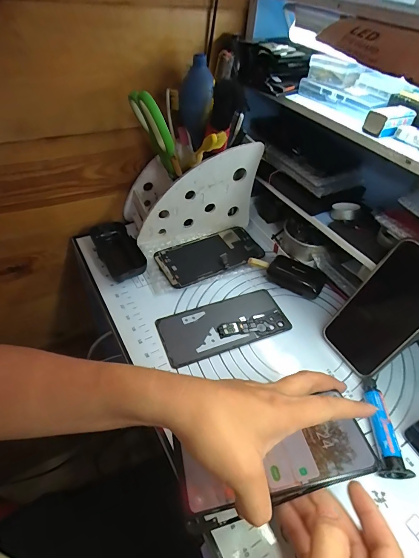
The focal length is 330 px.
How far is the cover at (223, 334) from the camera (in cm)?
40.8
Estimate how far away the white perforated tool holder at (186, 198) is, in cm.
48.4
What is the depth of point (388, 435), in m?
0.32
